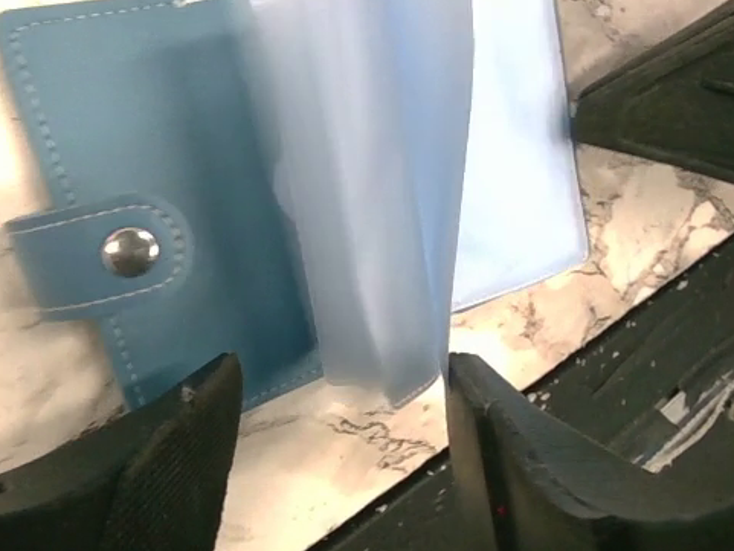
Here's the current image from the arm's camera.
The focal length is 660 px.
Q1. Find the depth of the point at column 209, row 269. Give it in inches. A rough figure will do.
A1. 6 in.

Q2. Which is closer to where the photo was taken from, the point at column 29, row 489 or the point at column 508, row 316?
A2. The point at column 29, row 489.

Q3. Determine whether the point at column 699, row 92 is positioned at a distance of less than 10 in from the camera. Return a boolean.
A3. True

Q4. Depth reading at the point at column 130, row 96, in inches? A rough figure will do.
A4. 6 in.

Q5. How far into the scene is the point at column 490, row 356, counting from the camera, in inches? A rough figure will do.
A5. 9 in.

